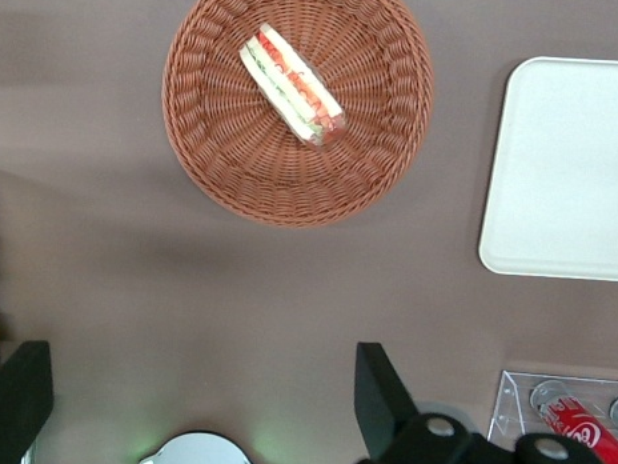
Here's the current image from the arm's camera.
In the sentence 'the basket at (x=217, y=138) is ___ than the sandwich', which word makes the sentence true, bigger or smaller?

Bigger.

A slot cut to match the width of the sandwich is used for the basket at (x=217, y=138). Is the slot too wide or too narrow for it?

Too narrow.

